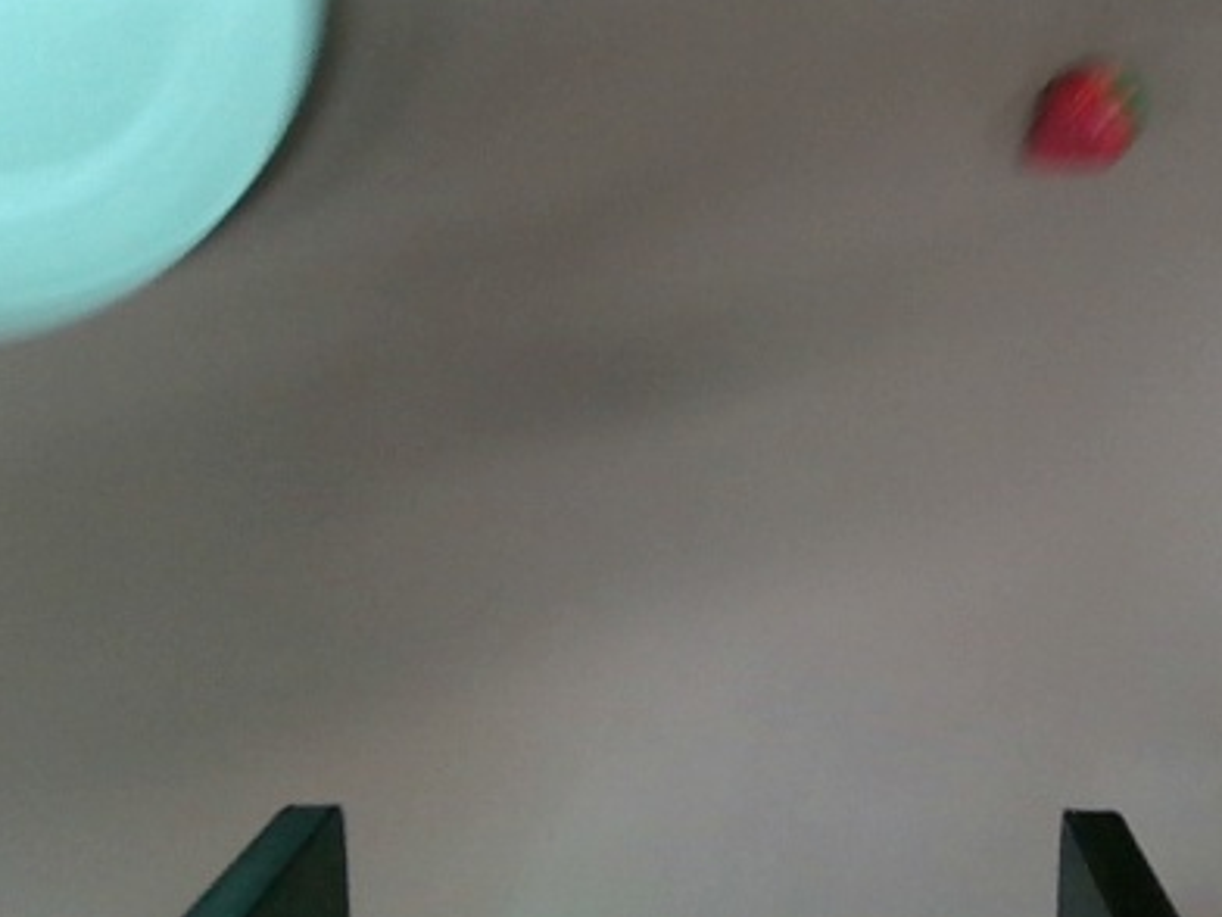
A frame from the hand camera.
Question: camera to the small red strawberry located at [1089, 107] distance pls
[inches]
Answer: 15.0 inches or so.

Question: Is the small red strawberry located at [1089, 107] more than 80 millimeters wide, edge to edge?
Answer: No.

